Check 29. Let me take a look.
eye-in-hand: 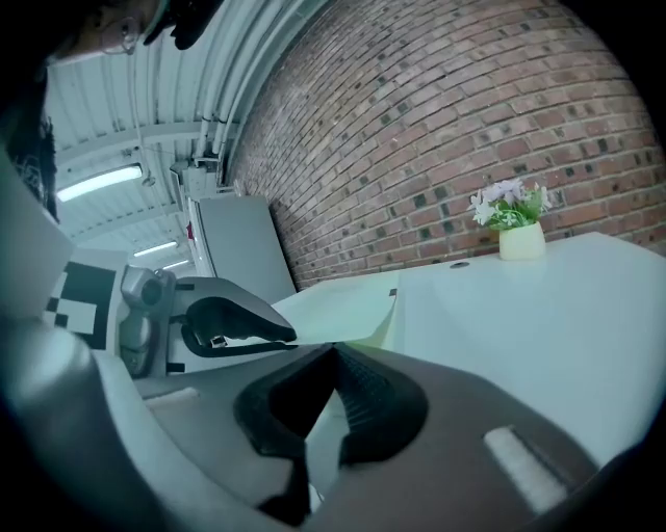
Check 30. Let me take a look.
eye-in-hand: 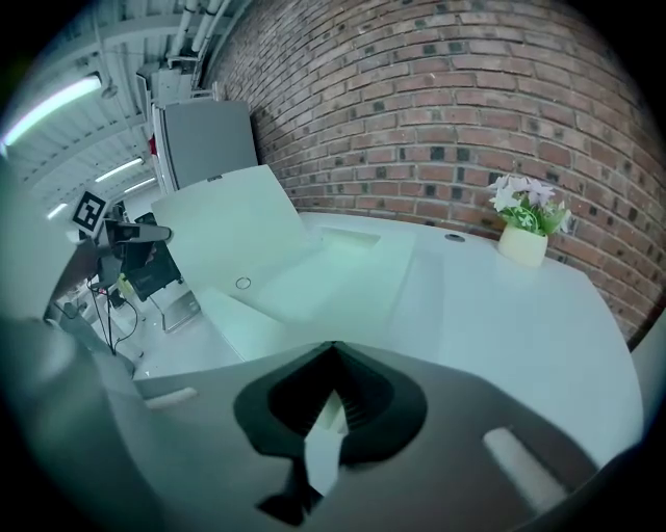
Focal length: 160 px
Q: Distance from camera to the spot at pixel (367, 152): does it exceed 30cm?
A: Yes
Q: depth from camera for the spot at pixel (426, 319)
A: Approximately 18cm
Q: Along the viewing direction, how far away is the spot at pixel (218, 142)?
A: Approximately 61cm
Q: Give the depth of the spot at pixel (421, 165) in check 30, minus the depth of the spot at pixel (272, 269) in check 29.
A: -67cm
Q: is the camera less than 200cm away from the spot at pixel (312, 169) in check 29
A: Yes
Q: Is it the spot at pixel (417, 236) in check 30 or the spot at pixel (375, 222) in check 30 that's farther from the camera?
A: The spot at pixel (375, 222) in check 30
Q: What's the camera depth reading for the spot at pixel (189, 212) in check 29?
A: Approximately 81cm
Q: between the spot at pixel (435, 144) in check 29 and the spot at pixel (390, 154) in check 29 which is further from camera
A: The spot at pixel (390, 154) in check 29
